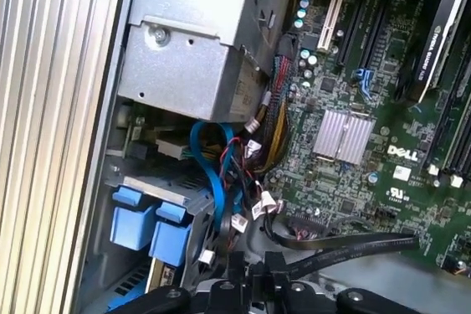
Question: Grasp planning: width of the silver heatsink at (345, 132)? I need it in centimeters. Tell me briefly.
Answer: 4.3 centimeters, roughly.

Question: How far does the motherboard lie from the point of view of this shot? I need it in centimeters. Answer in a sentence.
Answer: It's roughly 28.3 centimeters from the lens.

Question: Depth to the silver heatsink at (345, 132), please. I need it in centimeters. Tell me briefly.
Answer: Maybe 30.0 centimeters.

